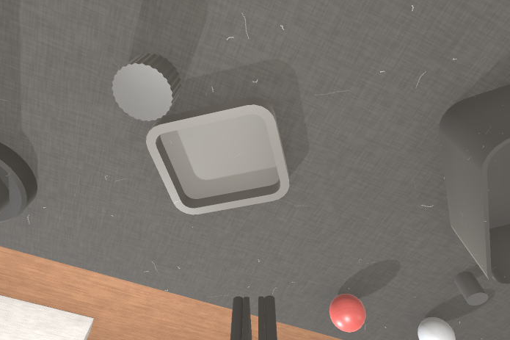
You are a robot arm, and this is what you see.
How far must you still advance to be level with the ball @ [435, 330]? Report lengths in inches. 6.7 in.
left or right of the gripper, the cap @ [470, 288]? Right.
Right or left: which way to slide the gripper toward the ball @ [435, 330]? Right.
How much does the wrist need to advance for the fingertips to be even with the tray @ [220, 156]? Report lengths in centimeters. 19.4 cm.
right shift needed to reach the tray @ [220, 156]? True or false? False.
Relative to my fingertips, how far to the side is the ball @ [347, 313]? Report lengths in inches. Right by 4.0 in.
